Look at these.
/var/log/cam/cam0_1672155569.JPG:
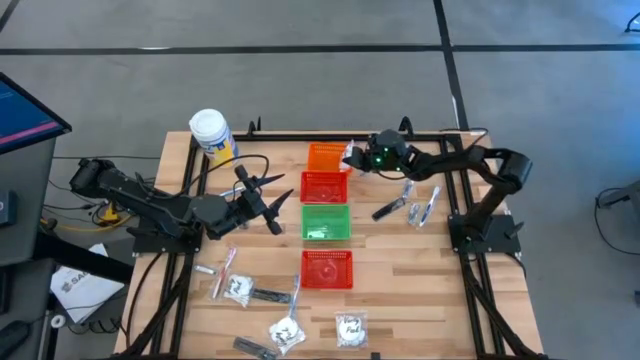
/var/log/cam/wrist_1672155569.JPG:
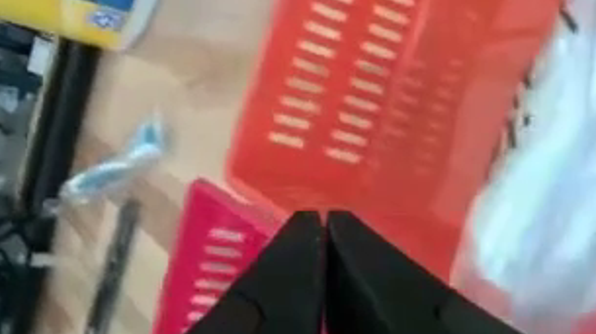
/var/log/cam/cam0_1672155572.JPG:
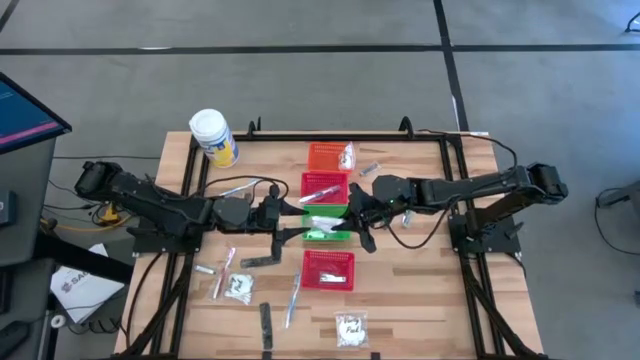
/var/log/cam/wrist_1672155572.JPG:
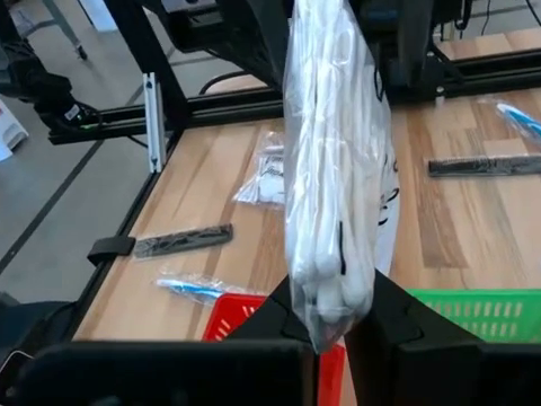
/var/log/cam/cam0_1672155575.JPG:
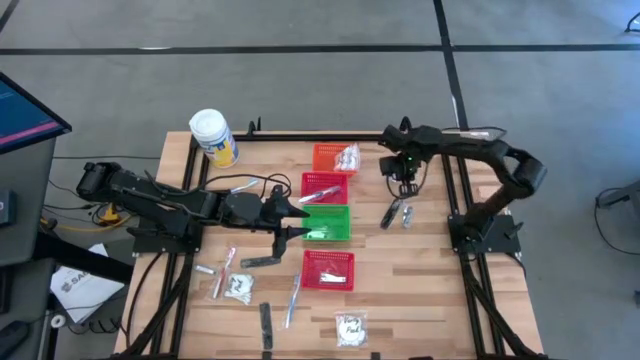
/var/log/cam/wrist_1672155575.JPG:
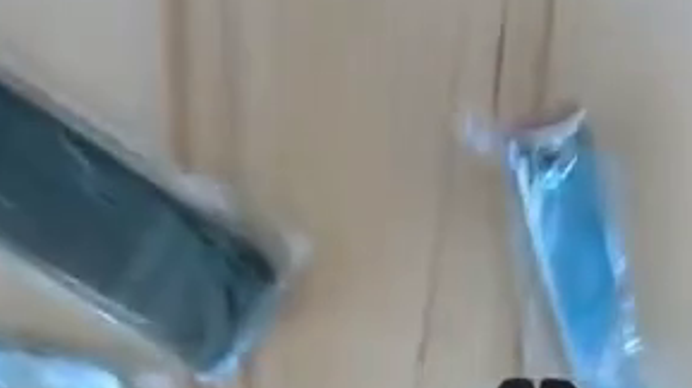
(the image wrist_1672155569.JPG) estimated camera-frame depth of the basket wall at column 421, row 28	238 mm
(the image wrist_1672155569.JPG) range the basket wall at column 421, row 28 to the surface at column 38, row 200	439 mm
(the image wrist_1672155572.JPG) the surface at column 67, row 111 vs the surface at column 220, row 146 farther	The surface at column 67, row 111
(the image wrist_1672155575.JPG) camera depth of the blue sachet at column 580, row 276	156 mm
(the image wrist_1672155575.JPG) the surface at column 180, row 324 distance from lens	163 mm
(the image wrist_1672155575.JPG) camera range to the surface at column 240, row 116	157 mm
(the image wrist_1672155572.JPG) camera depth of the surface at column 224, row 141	586 mm
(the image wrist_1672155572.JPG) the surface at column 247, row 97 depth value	629 mm
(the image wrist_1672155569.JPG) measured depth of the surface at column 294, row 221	100 mm
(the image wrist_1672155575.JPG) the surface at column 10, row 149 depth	159 mm
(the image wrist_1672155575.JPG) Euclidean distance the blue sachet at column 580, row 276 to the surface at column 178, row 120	86 mm
